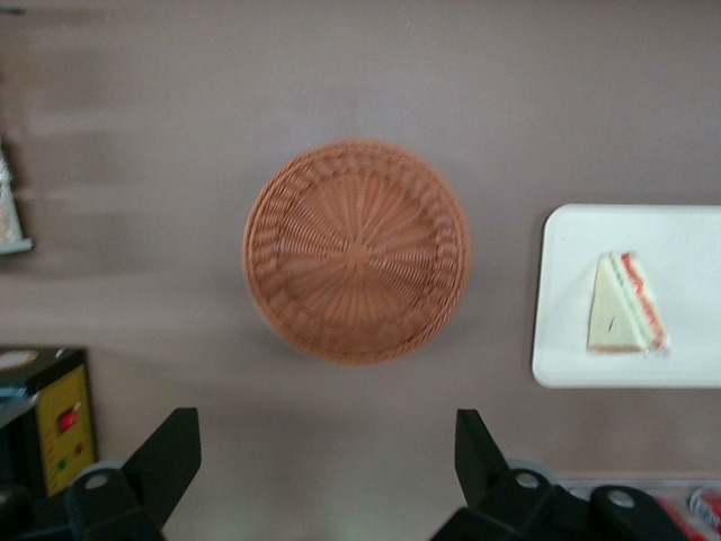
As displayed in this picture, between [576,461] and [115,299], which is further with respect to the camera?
[576,461]

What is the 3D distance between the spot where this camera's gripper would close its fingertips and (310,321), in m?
0.453

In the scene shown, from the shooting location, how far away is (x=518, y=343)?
2.112 ft

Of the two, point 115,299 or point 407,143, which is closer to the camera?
point 407,143

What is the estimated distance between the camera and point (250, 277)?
0.567 meters

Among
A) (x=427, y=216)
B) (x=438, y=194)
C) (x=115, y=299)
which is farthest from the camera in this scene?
(x=115, y=299)

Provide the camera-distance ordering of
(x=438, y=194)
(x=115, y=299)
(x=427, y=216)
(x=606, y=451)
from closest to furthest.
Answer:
(x=438, y=194) → (x=427, y=216) → (x=115, y=299) → (x=606, y=451)

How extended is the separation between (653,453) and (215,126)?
32.04 inches

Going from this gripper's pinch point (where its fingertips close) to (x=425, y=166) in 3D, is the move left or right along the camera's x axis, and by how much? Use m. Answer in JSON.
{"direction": "right", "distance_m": 0.088}

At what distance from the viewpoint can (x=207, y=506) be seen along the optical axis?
2.287ft

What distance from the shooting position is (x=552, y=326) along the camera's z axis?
2.086 ft

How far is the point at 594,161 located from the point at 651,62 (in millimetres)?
141

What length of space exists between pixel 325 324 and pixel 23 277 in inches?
17.38

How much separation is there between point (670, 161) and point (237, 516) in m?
0.835

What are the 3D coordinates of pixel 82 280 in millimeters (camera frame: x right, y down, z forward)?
(-405, 5, 626)

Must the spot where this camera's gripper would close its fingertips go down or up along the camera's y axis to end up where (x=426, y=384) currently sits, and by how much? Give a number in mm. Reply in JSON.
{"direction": "down", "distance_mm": 111}

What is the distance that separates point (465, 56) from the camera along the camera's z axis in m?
0.568

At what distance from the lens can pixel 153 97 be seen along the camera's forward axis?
0.578 m

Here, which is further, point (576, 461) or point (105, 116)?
point (576, 461)

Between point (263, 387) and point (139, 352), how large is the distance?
0.626 ft

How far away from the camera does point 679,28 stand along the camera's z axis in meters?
0.562

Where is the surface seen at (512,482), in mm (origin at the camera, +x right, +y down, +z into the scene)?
(35, 49, 103)

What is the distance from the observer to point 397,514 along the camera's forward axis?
69.9cm

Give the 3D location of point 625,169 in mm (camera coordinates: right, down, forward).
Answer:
(360, -146, 595)

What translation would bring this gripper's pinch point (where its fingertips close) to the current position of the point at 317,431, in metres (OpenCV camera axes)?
(-0.059, 0.186, 0.508)

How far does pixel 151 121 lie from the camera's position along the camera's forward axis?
0.584 metres

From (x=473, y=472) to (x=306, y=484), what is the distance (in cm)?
63.9
